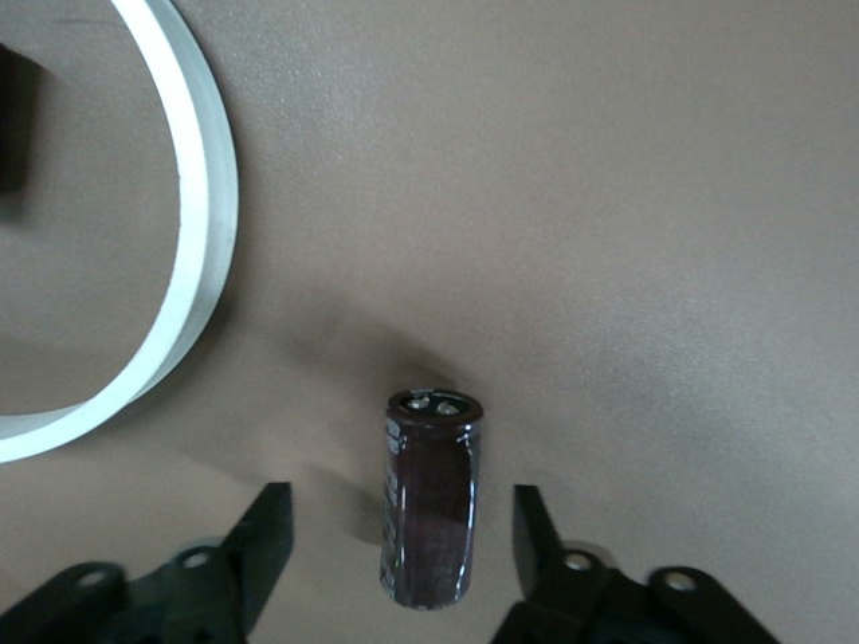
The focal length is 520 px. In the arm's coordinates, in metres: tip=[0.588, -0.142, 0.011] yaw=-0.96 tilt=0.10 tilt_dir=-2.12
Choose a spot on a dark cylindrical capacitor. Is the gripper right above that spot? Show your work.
Dark cylindrical capacitor: pixel (431, 499)
Where the gripper would land: (401, 524)
Offset right in the image ≈ 0.010 m
Offset up in the image ≈ 0.015 m
Image right, in the arm's axes = (cos(yaw), sin(yaw)) = (cos(-0.96), sin(-0.96)) = (0.574, -0.819)
Image up, in the arm's axes = (-sin(yaw), cos(yaw)) = (0.819, 0.574)
Move = offset right * image right + offset up * image up = 0.010 * (0.574, -0.819) + 0.015 * (0.819, 0.574) = (0.018, 0.000) m
Goal = tip + move = (0.588, -0.142) + (0.018, 0.000) = (0.606, -0.142) m
Length of the move = sqrt(0.018^2 + 0.000^2) = 0.018 m
Lined up (within 0.02 m)? 0.018 < 0.02, so yes
